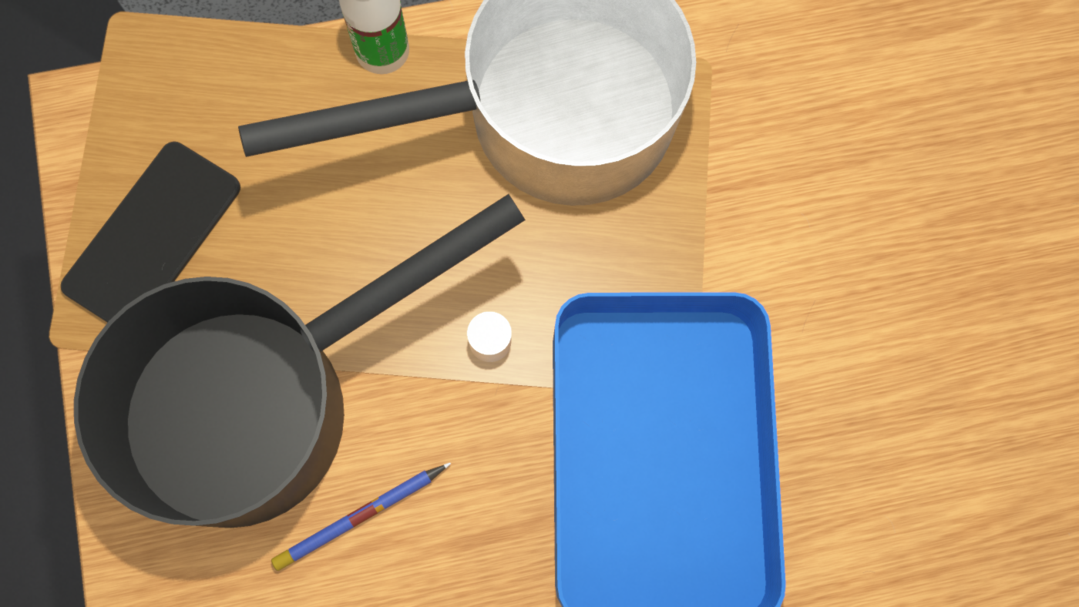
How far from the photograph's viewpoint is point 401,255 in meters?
0.877

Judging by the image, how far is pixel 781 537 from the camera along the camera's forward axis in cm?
77.5

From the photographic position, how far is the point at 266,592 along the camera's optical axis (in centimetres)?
81.5

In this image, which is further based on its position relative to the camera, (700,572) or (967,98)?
(967,98)

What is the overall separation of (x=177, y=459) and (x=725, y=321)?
0.429 meters

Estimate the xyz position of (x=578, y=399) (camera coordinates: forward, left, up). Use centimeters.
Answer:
(84.9, -3.0, -7.3)

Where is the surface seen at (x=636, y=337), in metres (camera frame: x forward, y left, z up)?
(0.862, -0.075, -0.026)

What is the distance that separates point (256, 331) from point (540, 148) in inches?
10.50

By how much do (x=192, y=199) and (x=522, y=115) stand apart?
270 millimetres

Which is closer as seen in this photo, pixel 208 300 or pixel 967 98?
pixel 208 300

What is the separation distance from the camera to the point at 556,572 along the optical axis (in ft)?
2.603

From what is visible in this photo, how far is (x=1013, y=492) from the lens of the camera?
0.842 meters

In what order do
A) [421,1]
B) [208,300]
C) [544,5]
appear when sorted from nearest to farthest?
1. [208,300]
2. [544,5]
3. [421,1]

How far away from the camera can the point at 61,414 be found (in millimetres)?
1545

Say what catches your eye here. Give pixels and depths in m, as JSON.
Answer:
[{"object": "pen", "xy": [356, 518], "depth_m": 0.819}, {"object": "phone", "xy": [152, 231], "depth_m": 0.870}]

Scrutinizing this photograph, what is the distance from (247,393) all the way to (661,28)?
16.78 inches

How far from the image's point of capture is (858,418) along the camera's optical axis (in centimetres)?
85.4

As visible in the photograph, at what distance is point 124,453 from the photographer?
2.680 ft
